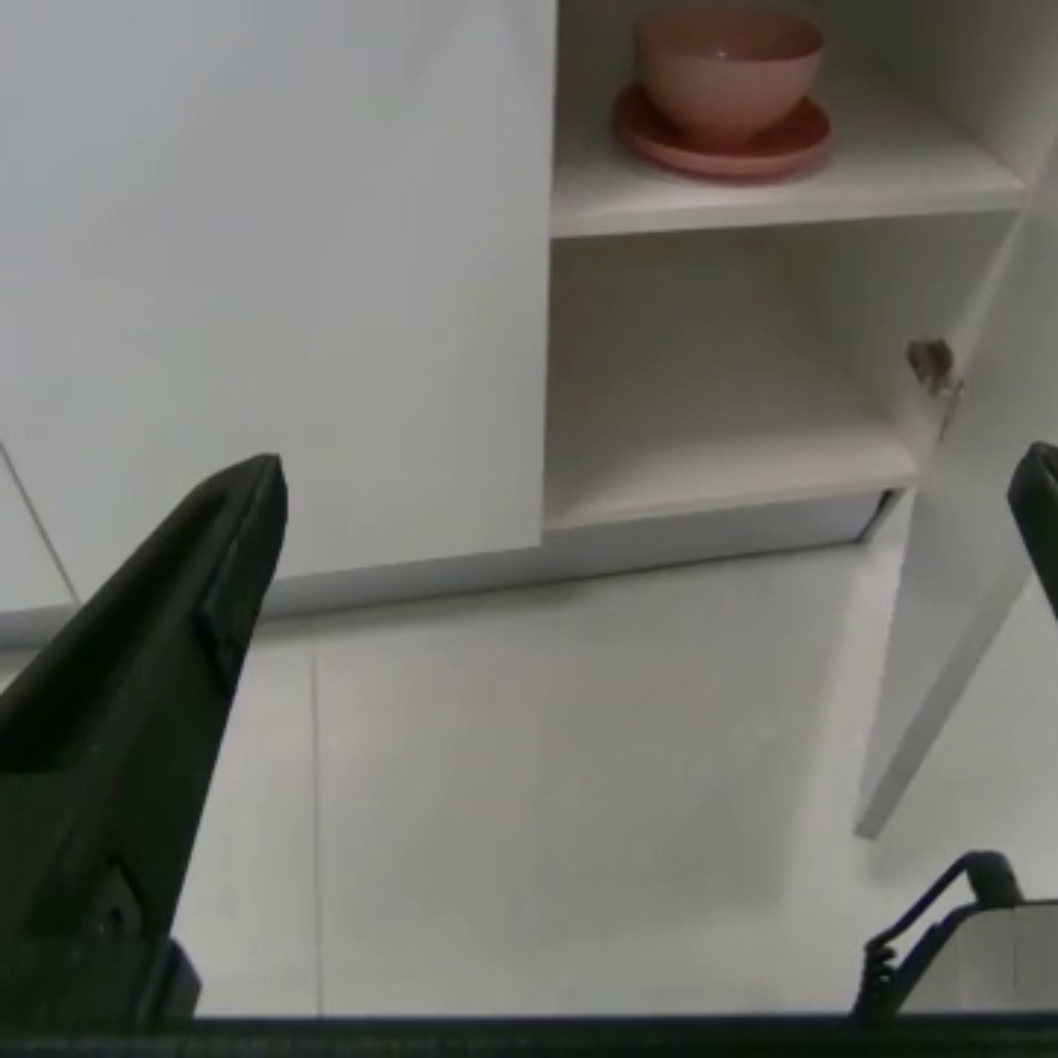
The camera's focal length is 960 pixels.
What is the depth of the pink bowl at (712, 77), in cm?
65.5
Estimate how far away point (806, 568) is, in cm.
90.3
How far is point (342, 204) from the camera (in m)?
0.560
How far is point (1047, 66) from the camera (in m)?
0.631
